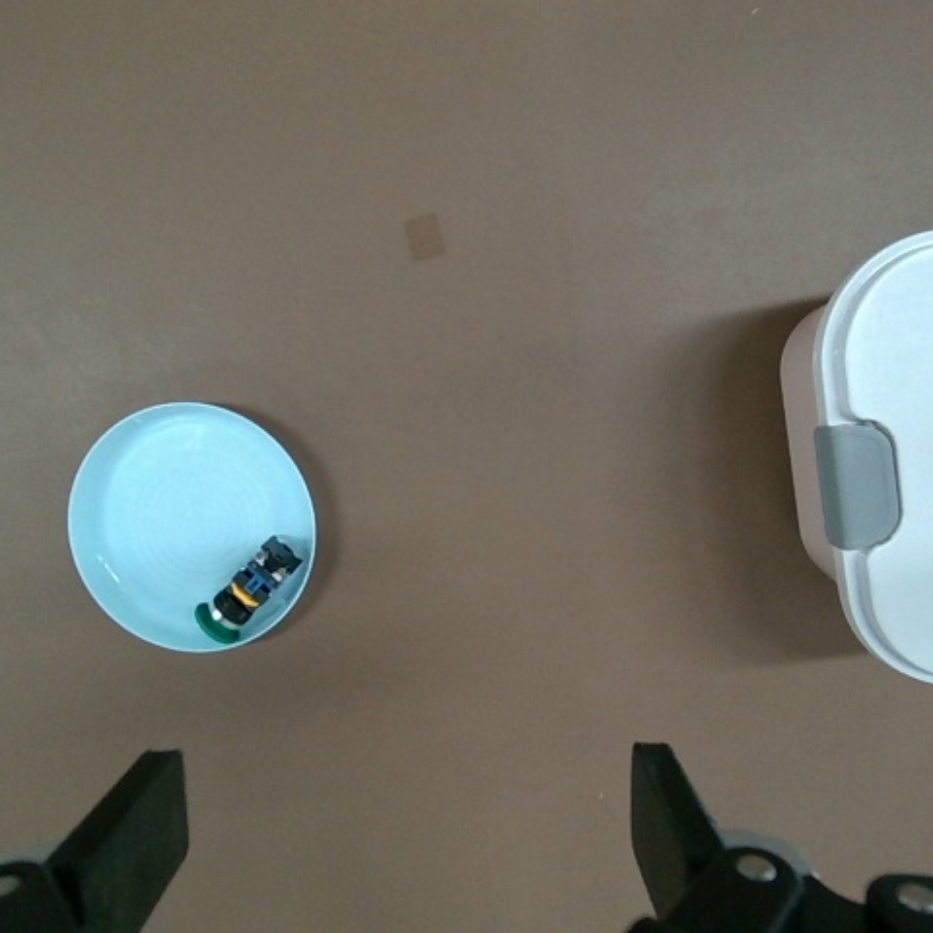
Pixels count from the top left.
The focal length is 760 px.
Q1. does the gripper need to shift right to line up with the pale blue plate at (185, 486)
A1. no

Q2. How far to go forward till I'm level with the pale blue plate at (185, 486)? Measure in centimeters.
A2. 39.6 cm

